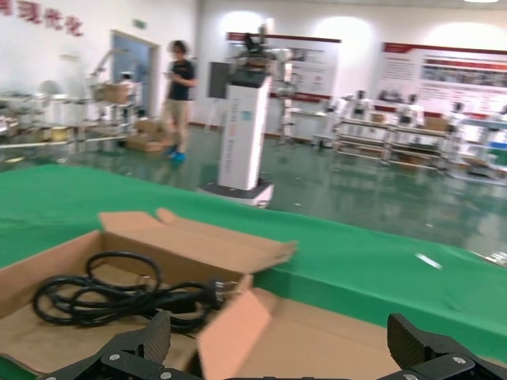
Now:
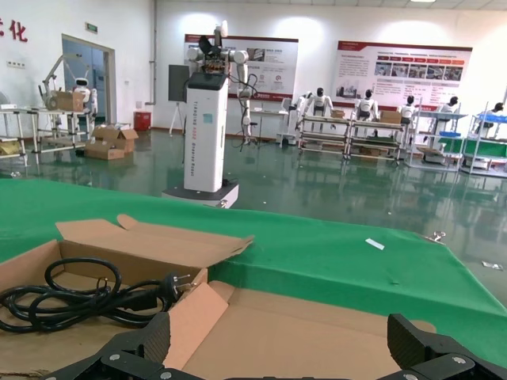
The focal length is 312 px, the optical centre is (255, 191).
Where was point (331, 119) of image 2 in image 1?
[371, 124]
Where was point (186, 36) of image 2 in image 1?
[229, 33]
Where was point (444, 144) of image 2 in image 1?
[493, 155]
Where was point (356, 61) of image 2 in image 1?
[402, 64]
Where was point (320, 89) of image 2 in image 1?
[361, 92]
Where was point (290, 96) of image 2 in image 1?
[329, 97]
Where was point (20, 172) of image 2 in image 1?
[65, 159]
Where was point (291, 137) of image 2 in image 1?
[327, 139]
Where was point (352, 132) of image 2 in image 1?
[393, 138]
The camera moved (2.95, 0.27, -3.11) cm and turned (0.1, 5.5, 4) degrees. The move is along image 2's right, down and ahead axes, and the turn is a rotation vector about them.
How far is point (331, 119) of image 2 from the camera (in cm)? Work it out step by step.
Same point in image 1: (371, 124)
Lens distortion: small
Corrected for the turn = (371, 124) rotated by (-0.1, -5.5, -4) degrees = (333, 120)
Parallax in x = 333 − 331 = 2 px, too small to triangulate
Depth by eye ≈ 605.2 cm
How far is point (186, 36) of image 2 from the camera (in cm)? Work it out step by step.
Same point in image 1: (229, 33)
Lens distortion: small
Corrected for the turn = (229, 33) rotated by (-0.1, -5.5, -4) degrees = (187, 35)
Parallax in x = 187 − 186 = 1 px, too small to triangulate
Depth by eye ≈ 642.8 cm
